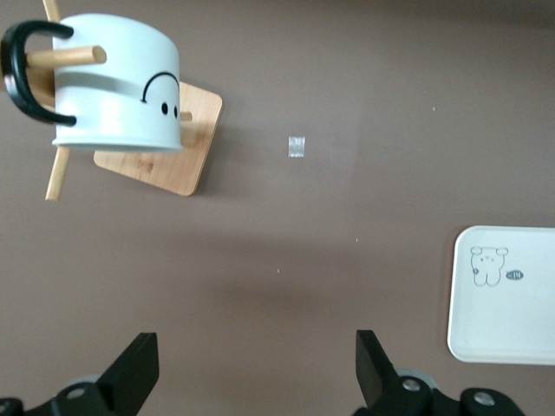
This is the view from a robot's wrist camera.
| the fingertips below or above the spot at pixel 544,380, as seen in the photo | above |
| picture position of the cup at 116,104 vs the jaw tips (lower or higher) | higher |
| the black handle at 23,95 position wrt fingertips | 141 mm to the left; 128 mm up; 44 mm forward |
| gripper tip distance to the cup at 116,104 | 180 mm |
